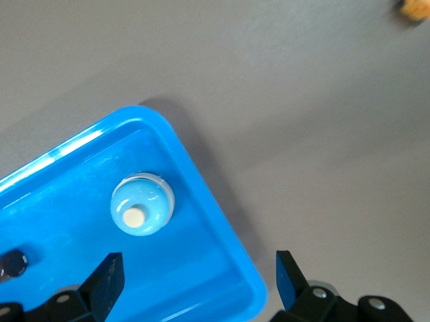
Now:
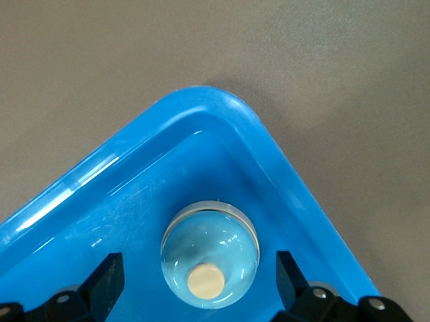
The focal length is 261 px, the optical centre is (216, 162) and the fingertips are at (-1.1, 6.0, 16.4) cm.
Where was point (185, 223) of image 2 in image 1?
[128, 185]
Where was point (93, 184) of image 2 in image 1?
[71, 155]
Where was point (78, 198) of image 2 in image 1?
[60, 163]
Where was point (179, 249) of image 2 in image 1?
[121, 200]
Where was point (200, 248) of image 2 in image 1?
[133, 200]
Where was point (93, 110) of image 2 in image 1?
[74, 106]
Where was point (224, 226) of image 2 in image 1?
[151, 189]
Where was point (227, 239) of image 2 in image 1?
[151, 196]
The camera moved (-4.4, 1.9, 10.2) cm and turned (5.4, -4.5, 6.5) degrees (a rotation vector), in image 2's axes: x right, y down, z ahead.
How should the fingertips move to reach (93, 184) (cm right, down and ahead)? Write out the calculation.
Match in image 1: (71, 155)
Lens distortion: small, but the shift is too small to rely on once the turn is undone
Depth ≈ 14.5 cm
Right of the camera = (x − centre x) × depth ÷ focal length = (93 − 216) × 14.5 ÷ 261 = -6.8 cm
Down from the camera = (y − centre y) × depth ÷ focal length = (184 − 162) × 14.5 ÷ 261 = 1.2 cm
Offset = (right, down, depth) − fingertips = (-6.8, 1.2, 14.5) − (-1.1, 6.0, 16.4) = (-5.7, -4.8, -1.9) cm
If I closed now, would that point be between the fingertips? no
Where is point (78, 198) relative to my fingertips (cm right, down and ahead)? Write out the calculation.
Match in image 1: (60, 163)
Lens distortion: small, but the shift is too small to rely on once the turn is undone
Depth ≈ 14.9 cm
Right of the camera = (x − centre x) × depth ÷ focal length = (78 − 216) × 14.9 ÷ 261 = -7.9 cm
Down from the camera = (y − centre y) × depth ÷ focal length = (198 − 162) × 14.9 ÷ 261 = 2.1 cm
Offset = (right, down, depth) − fingertips = (-7.9, 2.1, 14.9) − (-1.1, 6.0, 16.4) = (-6.8, -3.9, -1.5) cm
If I closed now, would that point be between the fingertips? no
